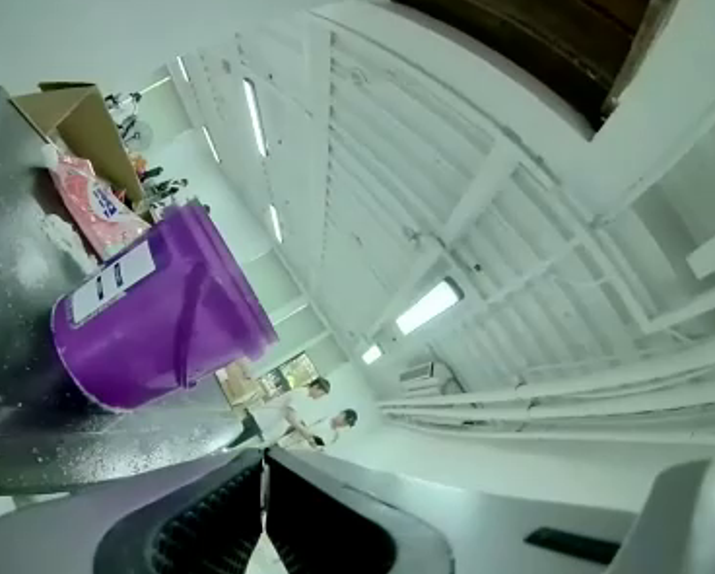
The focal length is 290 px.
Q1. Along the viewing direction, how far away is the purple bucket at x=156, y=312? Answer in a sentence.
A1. In camera coordinates, the purple bucket at x=156, y=312 has a depth of 0.17m.

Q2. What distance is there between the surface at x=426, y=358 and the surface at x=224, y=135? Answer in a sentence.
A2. The surface at x=426, y=358 and the surface at x=224, y=135 are 4.17m apart.

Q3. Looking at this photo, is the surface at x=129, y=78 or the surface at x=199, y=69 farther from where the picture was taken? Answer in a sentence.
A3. In this photo, of the surface at x=129, y=78 and the surface at x=199, y=69, the more distant one is the surface at x=199, y=69.

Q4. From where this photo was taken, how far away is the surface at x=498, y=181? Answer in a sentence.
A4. The camera depth at the surface at x=498, y=181 is 1.63m.

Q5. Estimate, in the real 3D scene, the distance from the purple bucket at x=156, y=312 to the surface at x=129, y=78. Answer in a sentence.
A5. Taking depth into account, the purple bucket at x=156, y=312 and the surface at x=129, y=78 are 1.47m apart.

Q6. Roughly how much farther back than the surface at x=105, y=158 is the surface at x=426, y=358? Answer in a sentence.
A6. Behind the surface at x=105, y=158, at a greater camera distance, sits the surface at x=426, y=358, by 3.00m.

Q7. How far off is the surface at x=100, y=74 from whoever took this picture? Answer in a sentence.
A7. The surface at x=100, y=74 lies at roughly 0.78m from the camera.

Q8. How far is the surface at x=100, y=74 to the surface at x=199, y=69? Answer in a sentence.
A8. The 3D distance between the surface at x=100, y=74 and the surface at x=199, y=69 comes to 3.39m.

